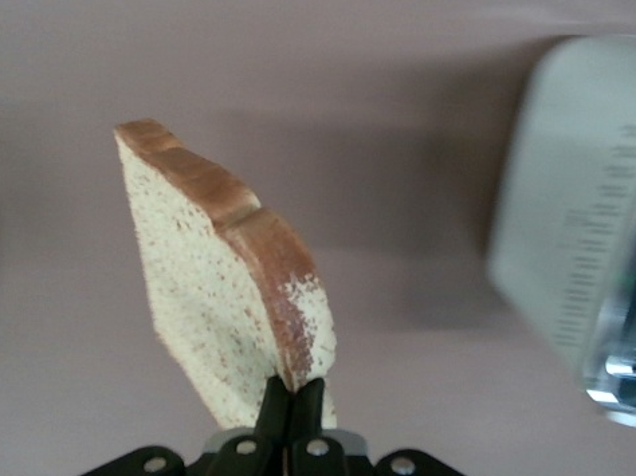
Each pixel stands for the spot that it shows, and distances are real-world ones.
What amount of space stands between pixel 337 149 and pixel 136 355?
277 mm

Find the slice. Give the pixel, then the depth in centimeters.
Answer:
[227,296], 15.8 centimeters

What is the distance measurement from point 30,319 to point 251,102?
0.280 meters

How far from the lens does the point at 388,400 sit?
0.583m

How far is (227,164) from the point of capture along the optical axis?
0.431m

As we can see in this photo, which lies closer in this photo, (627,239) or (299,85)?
(627,239)

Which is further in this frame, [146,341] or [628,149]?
[146,341]

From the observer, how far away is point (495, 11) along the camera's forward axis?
1.326ft

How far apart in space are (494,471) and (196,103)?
1.908 ft

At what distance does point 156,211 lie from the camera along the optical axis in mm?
174

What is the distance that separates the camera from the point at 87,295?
0.469 metres

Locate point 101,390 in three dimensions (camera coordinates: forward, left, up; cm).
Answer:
(51.9, 21.2, -15.0)

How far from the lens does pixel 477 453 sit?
0.649m

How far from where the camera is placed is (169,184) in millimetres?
161

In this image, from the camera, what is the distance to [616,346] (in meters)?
0.343

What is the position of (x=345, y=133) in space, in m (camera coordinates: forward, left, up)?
(0.433, -0.023, 0.088)

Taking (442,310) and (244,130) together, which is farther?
(442,310)

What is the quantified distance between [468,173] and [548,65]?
112 mm

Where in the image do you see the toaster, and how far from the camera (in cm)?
(631, 231), 31.4 cm
